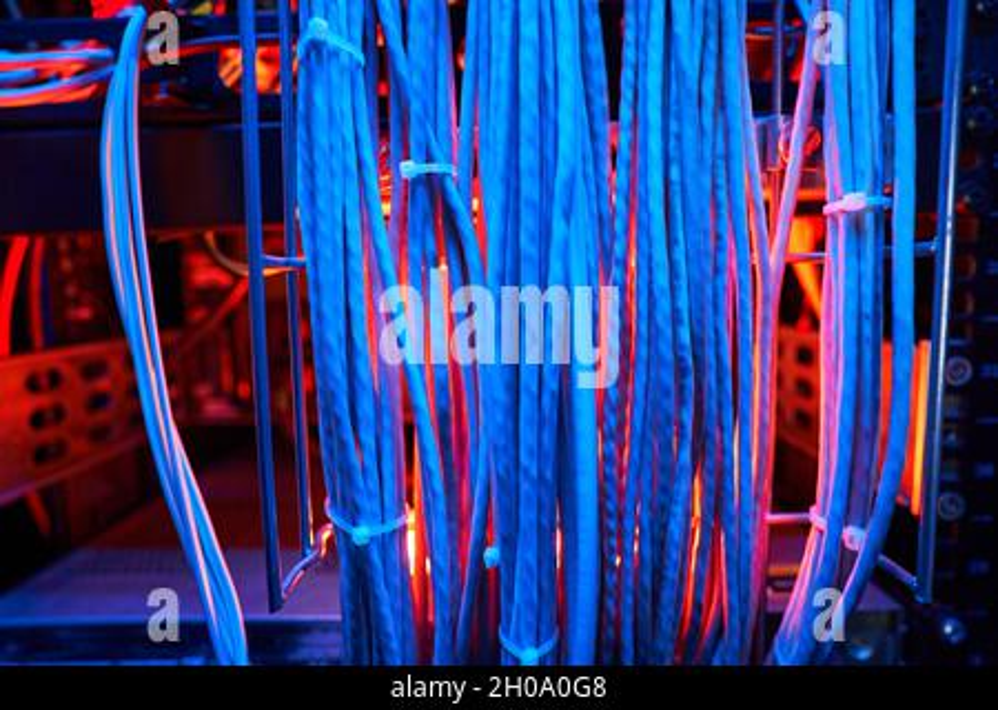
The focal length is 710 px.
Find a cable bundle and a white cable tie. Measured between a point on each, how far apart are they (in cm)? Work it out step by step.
Cable bundle: at (149, 347), depth ≈ 29.1 cm
White cable tie: at (857, 205), depth ≈ 27.9 cm
Gap in the image plane ≈ 28.9 cm
Depth gap = 29.1 - 27.9 = 1.2 cm
Distance = √(gap in the image plane² + depth gap²) = √(28.9² + 1.2²) = 28.9 cm
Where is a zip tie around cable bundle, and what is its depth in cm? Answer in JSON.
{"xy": [367, 529], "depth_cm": 28.4}
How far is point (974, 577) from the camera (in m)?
0.347
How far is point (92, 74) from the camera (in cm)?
31.2
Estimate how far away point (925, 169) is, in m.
0.323
